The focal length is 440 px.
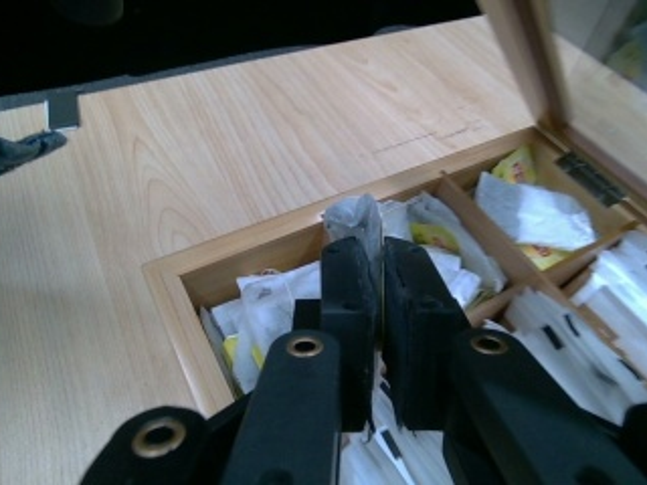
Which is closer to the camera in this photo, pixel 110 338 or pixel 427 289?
pixel 427 289

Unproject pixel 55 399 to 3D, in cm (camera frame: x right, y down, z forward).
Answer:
(-12.9, 7.6, 21.4)

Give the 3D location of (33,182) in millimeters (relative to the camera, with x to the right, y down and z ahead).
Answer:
(-193, -40, 296)

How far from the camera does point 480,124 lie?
373 mm

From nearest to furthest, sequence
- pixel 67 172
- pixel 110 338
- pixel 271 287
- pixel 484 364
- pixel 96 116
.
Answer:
pixel 484 364, pixel 271 287, pixel 110 338, pixel 67 172, pixel 96 116

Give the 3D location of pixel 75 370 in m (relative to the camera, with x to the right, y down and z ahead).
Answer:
(-0.124, 0.065, 0.223)

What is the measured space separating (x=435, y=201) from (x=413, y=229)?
0.02 m

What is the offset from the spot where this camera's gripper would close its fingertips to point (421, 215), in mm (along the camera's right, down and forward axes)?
(37, -20, 102)

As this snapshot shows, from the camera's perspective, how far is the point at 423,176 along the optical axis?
21.9 cm

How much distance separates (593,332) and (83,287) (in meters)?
0.26

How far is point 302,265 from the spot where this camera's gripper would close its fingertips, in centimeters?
10.0

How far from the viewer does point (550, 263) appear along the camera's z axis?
8.37 inches

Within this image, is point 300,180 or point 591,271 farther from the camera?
point 300,180

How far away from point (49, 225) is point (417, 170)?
22.6 cm

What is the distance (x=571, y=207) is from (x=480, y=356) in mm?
198

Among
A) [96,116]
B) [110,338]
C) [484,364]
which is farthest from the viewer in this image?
[96,116]

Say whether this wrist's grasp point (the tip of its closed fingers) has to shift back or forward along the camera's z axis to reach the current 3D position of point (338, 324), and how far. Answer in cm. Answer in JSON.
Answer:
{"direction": "back", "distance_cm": 3.6}

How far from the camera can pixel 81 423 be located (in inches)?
8.20

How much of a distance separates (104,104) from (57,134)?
190 millimetres

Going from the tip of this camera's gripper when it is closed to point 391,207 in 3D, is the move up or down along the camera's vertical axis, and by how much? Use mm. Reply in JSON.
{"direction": "up", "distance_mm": 23}

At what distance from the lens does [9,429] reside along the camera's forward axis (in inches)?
8.05

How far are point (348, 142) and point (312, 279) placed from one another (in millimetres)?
179

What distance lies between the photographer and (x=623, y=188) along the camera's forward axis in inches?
8.67

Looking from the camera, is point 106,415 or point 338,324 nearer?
point 338,324

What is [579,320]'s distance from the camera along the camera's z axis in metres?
0.17

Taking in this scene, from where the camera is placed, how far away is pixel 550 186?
0.798 feet

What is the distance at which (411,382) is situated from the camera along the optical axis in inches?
3.04
